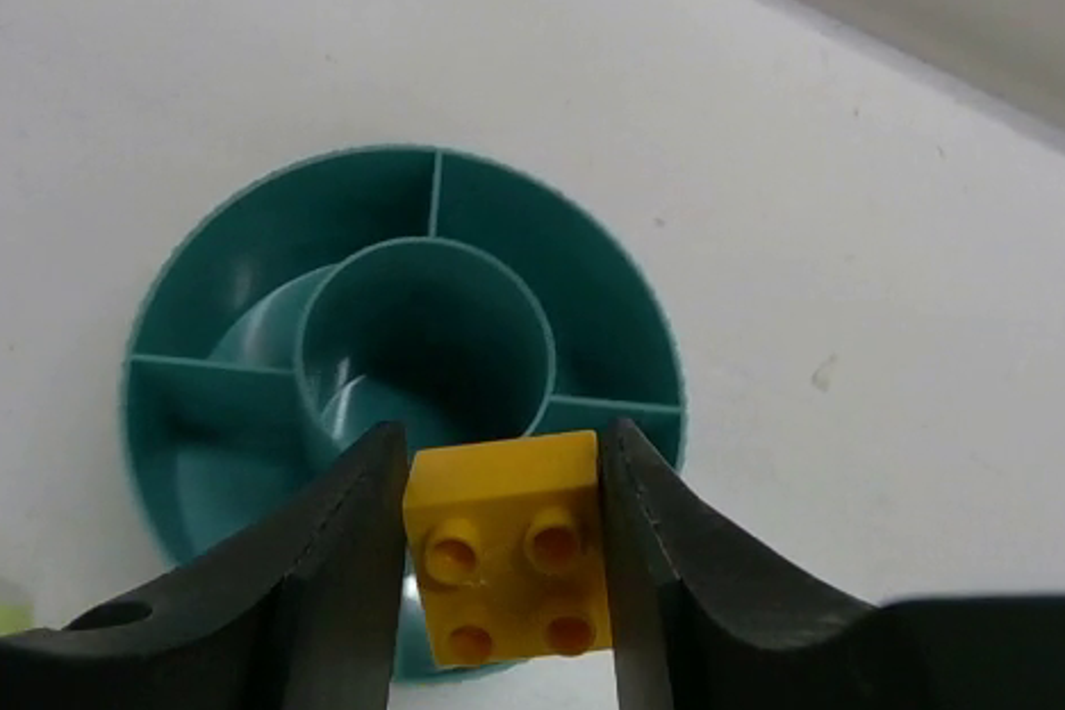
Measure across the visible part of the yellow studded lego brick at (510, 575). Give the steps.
True size ~ 3.2 cm
Edge pixels: (496, 443), (519, 656)
Size in the image = sqrt((519 - 496)**2 + (656 - 443)**2) = 214 px
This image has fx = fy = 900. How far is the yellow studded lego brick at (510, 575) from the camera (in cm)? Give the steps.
Distance = focal length * true size / size in the image = 900 * 3.2 / 214 = 13.5 cm
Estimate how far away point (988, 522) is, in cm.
36.1
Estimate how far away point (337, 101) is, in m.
0.375
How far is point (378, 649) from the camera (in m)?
0.115
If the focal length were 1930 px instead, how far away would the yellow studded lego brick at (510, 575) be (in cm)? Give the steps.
Distance = focal length * true size / size in the image = 1930 * 3.2 / 214 = 28.9 cm
